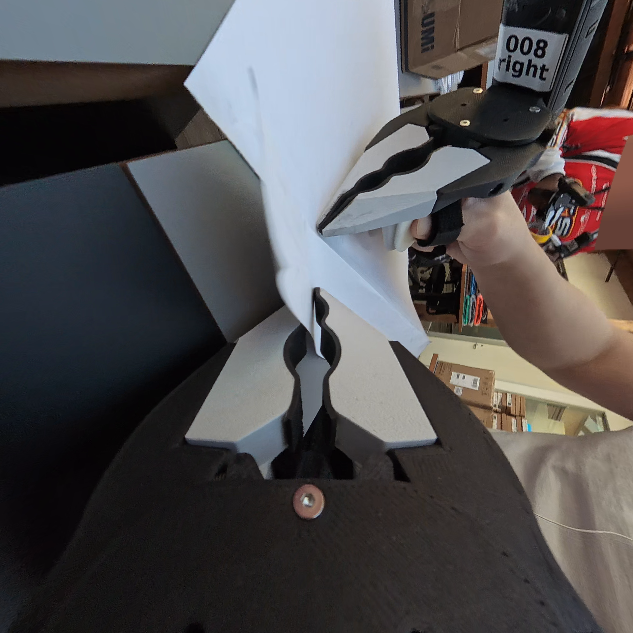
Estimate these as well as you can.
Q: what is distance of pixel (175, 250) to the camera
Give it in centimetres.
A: The distance from the camera to pixel (175, 250) is 8.8 centimetres.
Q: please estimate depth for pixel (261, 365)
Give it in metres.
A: Relative to the camera, pixel (261, 365) sits at a depth of 0.086 metres.
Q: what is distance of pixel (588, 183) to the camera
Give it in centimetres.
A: Pixel (588, 183) is at a depth of 86.4 centimetres.
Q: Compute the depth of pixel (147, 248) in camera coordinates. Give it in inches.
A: The depth of pixel (147, 248) is 3.2 inches.
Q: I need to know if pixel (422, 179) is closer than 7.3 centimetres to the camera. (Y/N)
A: N
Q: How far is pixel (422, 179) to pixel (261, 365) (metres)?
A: The straight-line distance between pixel (422, 179) and pixel (261, 365) is 0.135 metres.
